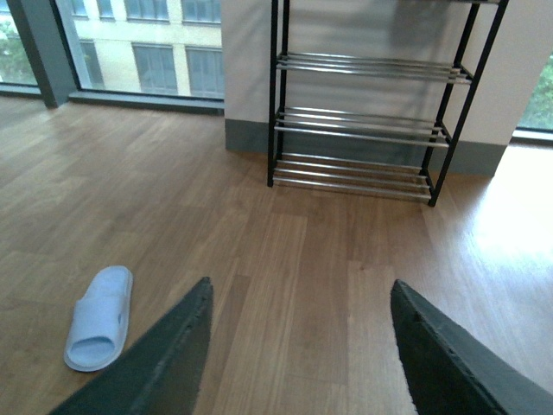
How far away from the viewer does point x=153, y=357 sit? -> Roughly 0.067 meters.
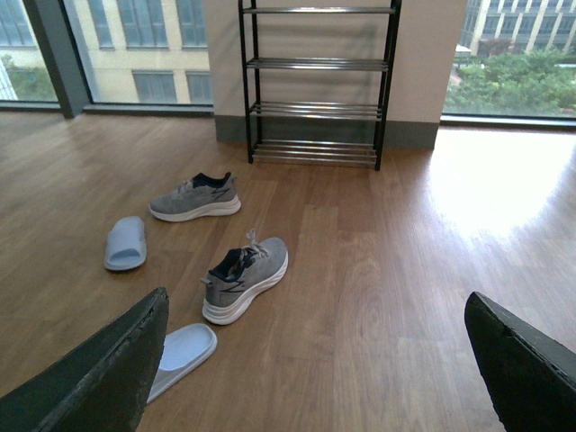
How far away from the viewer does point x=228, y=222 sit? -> Roughly 1.050 meters.
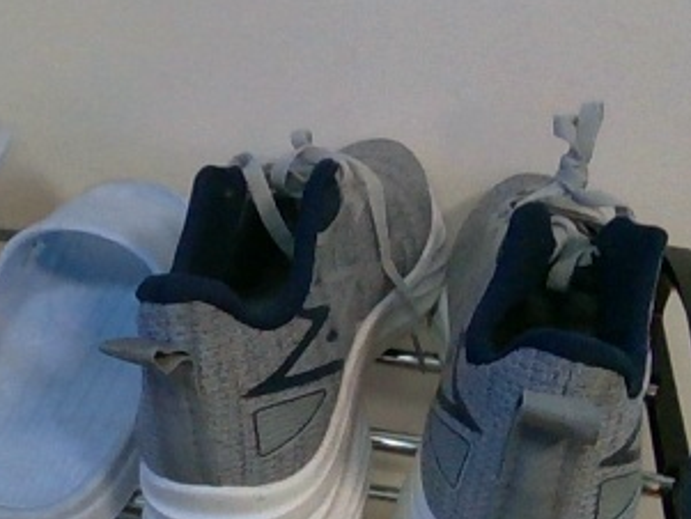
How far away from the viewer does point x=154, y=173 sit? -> Roughly 0.513 meters.
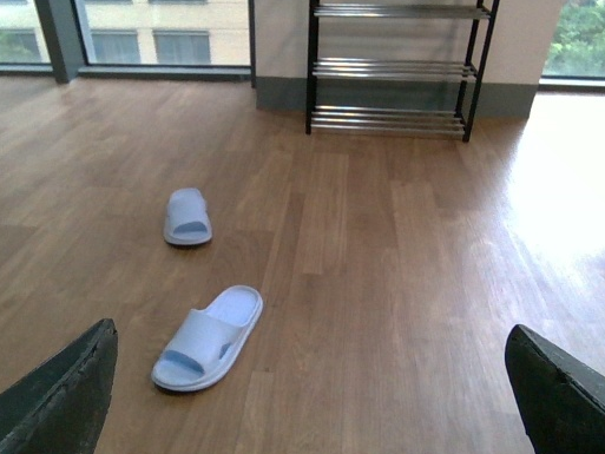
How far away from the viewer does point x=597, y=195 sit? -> Roughly 1.262 meters.
